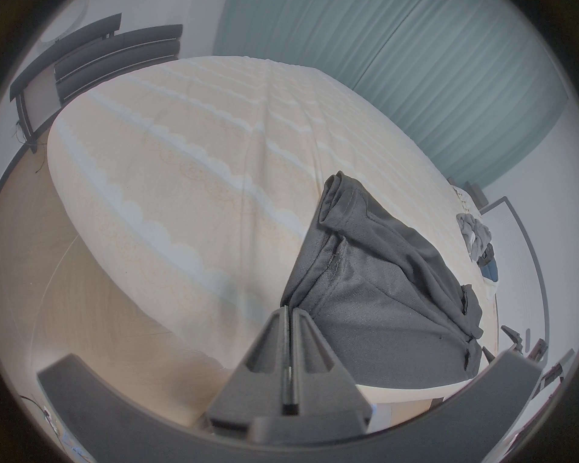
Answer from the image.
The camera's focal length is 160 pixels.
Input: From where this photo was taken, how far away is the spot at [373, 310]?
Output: around 12.5 cm
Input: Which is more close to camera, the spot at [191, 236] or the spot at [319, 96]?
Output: the spot at [191, 236]
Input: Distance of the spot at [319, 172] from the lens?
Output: around 17.9 cm
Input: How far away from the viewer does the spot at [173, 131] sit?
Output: around 12.2 cm
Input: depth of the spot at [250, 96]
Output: around 21.4 cm
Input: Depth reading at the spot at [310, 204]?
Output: around 15.1 cm
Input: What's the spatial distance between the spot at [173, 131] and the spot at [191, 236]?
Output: around 12.3 cm
